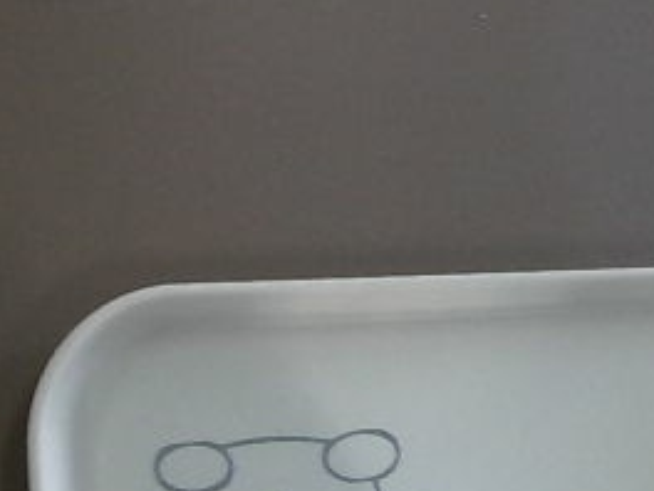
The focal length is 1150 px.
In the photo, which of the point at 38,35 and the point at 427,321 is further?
the point at 427,321

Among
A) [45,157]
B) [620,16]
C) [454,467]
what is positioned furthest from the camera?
[620,16]

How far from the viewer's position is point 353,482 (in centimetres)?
28.1

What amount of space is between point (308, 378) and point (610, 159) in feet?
0.337

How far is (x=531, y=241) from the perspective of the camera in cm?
30.5

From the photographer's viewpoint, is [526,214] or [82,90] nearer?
[82,90]

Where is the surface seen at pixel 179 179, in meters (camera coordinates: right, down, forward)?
(-0.036, -0.016, 0.278)

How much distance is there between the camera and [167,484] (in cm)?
26.7

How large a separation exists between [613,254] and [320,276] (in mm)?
81

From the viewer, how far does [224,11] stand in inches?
11.30

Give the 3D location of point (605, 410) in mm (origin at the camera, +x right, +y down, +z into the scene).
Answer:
(70, 41, 304)

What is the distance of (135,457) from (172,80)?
91mm

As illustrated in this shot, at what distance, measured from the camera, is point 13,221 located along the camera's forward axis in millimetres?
264

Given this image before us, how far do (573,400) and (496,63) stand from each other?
0.292ft

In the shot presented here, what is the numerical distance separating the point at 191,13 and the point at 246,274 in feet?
0.218

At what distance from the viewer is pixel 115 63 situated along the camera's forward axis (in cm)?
27.7

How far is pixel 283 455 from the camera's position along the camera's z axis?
0.277 meters

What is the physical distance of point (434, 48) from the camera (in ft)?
0.996

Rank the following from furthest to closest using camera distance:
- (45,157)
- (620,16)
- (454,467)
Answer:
(620,16) > (454,467) > (45,157)

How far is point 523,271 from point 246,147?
79 mm

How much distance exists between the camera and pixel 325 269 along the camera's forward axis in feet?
0.942

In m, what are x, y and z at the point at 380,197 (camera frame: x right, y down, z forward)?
(0.013, -0.012, 0.294)

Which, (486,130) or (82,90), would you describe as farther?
(486,130)
